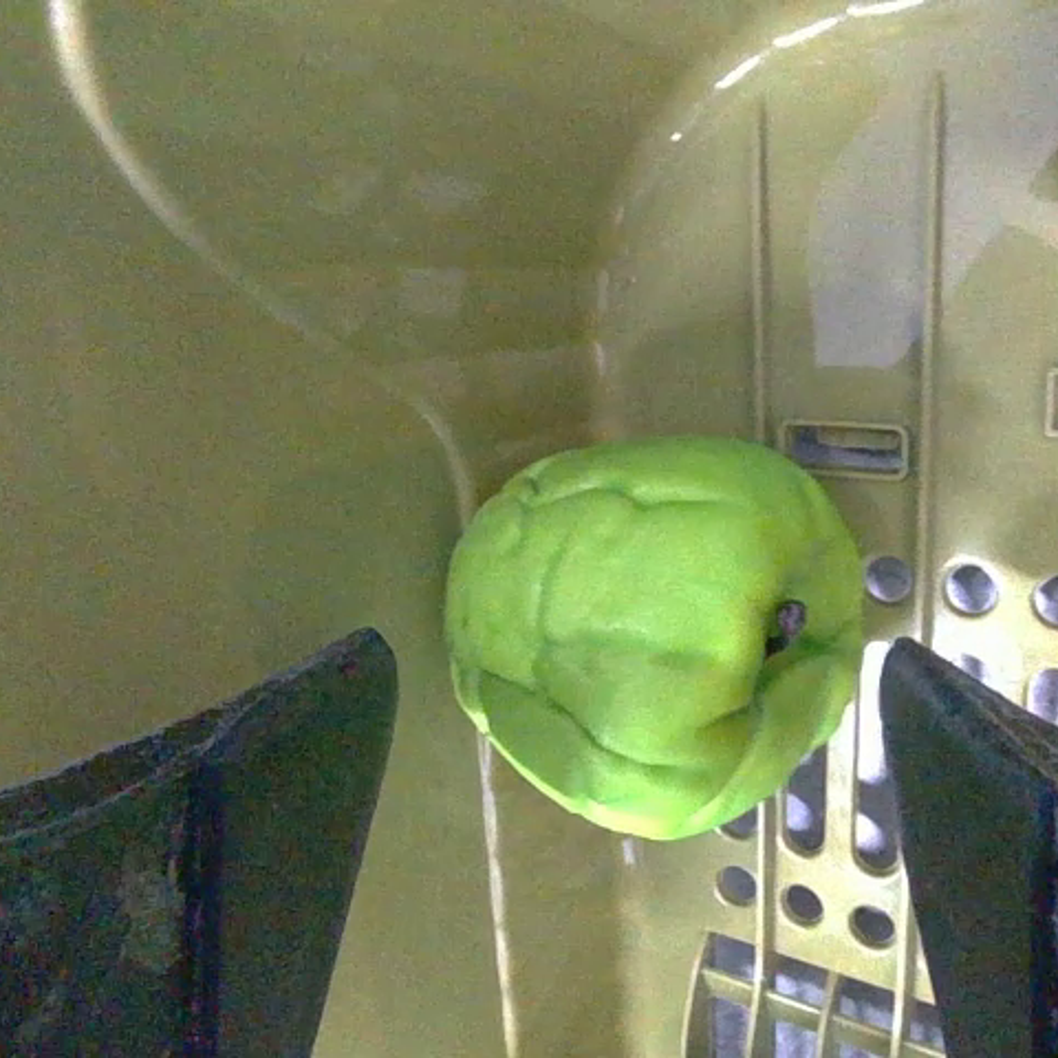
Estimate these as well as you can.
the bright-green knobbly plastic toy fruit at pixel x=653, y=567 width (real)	6.8 centimeters
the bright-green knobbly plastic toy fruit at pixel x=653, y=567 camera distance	13.3 centimeters
